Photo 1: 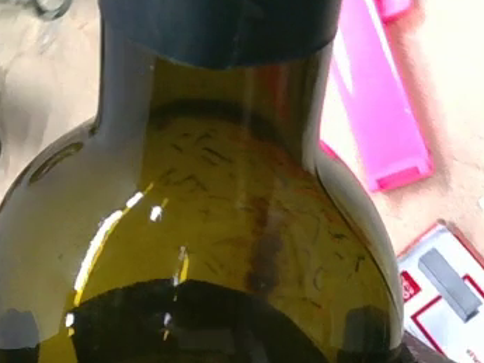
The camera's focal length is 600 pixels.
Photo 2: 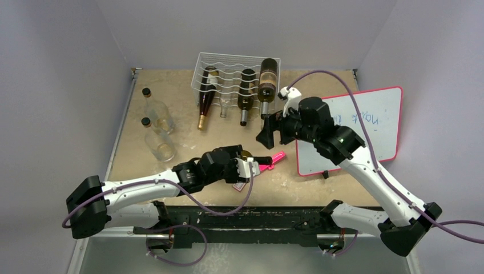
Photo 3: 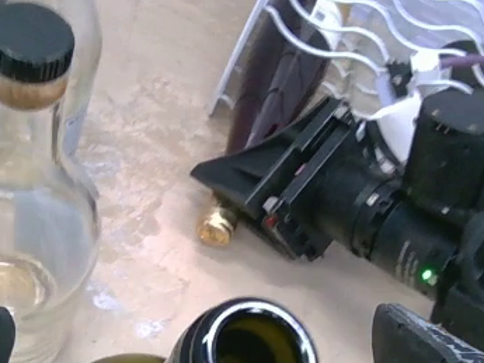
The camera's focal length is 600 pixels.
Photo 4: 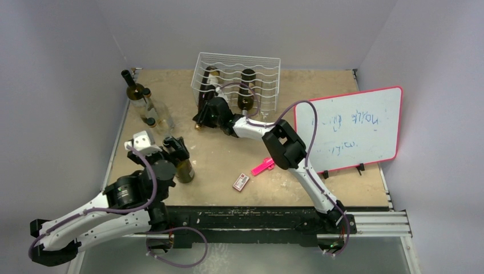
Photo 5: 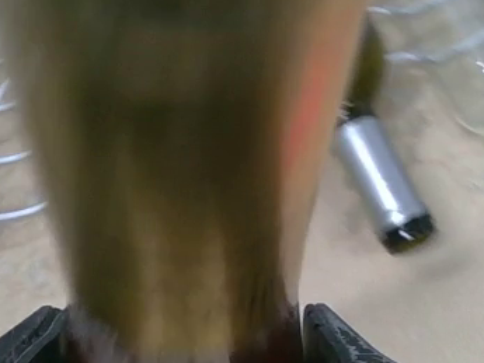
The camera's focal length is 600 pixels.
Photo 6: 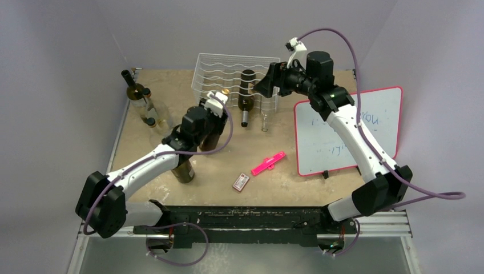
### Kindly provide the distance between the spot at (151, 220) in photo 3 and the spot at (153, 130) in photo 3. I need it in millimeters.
90 mm.

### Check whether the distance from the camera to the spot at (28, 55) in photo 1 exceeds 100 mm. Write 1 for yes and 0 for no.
1

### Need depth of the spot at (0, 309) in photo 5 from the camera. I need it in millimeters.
347 mm.

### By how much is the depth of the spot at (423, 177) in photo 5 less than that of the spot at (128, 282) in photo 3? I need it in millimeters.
72 mm.

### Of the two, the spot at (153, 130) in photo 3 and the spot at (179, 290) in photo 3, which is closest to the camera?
The spot at (179, 290) in photo 3.

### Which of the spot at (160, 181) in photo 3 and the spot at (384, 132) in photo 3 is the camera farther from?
The spot at (160, 181) in photo 3.

